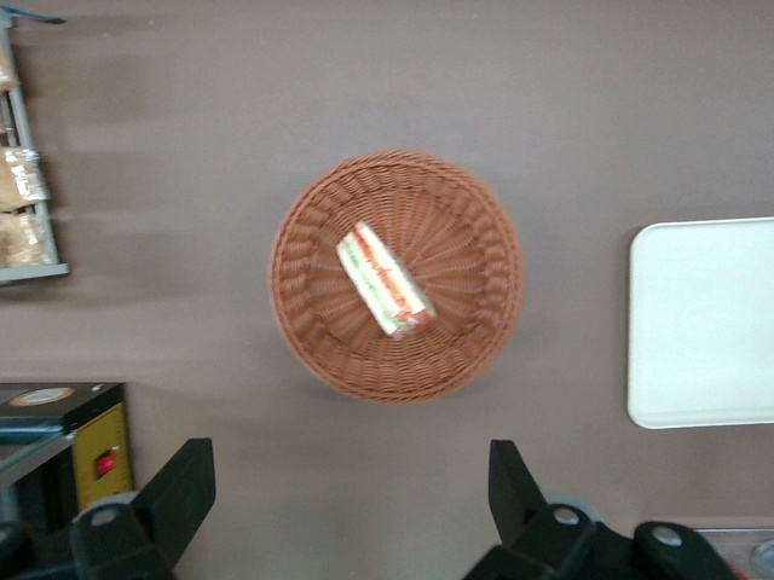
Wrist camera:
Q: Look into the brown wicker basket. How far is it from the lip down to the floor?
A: about 2 inches
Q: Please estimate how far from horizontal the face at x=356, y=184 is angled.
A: about 56°
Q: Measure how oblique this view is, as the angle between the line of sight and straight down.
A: about 7°
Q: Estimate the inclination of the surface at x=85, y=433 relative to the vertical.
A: about 2°
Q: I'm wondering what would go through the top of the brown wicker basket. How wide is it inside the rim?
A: about 11 inches
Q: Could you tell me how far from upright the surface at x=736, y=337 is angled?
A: about 90°
